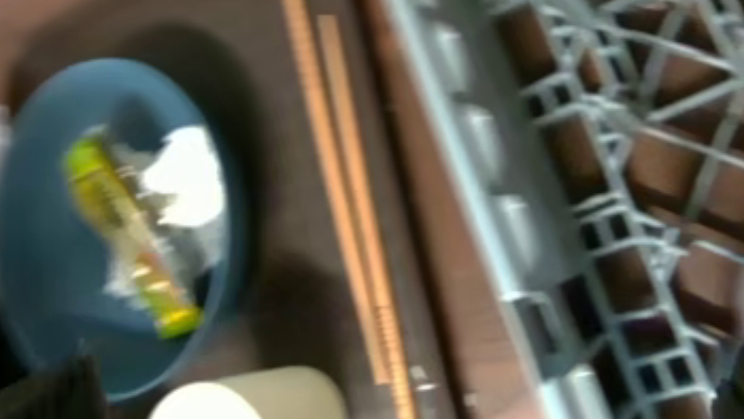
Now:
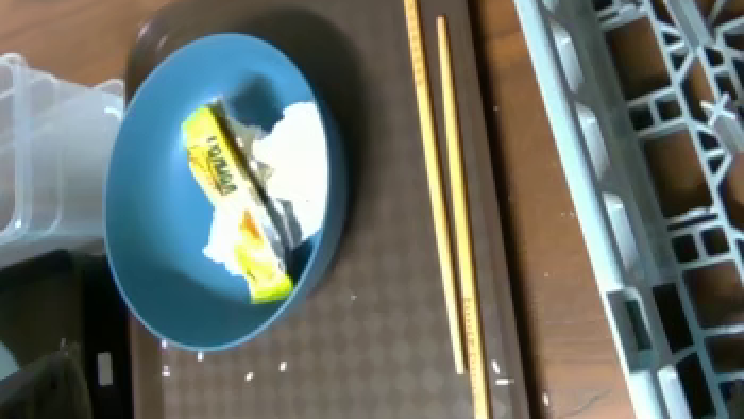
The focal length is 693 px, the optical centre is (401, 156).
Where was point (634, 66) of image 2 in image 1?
[526, 51]
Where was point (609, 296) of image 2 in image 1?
[512, 304]
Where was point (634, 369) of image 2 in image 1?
[544, 376]
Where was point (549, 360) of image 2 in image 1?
[470, 360]
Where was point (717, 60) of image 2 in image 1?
[605, 40]
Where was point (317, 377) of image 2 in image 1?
hidden
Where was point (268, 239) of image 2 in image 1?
[171, 269]
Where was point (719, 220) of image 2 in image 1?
[620, 204]
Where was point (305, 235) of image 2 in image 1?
[208, 260]
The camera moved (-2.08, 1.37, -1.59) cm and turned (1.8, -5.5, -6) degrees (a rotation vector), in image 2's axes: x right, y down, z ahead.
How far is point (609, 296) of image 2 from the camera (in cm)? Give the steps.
Same point in image 1: (512, 304)
Lens distortion: small
With the camera's turn undone = (512, 304) rotated by (-1.8, 5.5, 6) degrees = (565, 345)
Shift in y = 345 - 296 = 49 px
Pixels from centre = 345 - 156 = 189 px
Depth = (focal length × move down - pixels from centre × move ahead) / shift = (693 × 1.37 - 189 × (-1.59)) / 49 = (949.41 - (-300.51)) / 49 = 1249.92 / 49 = 25.5 cm
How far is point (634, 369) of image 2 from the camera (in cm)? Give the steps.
Same point in image 1: (544, 376)
Lens distortion: small
With the camera's turn undone = (544, 376) rotated by (-1.8, 5.5, 6) degrees = (591, 424)
Shift in y = 424 - 369 = 55 px
Pixels from centre = 424 - 156 = 268 px
Depth = (focal length × move down - pixels from centre × move ahead) / shift = (693 × 1.37 - 268 × (-1.59)) / 55 = (949.41 - (-426.12)) / 55 = 1375.53 / 55 = 25.0 cm
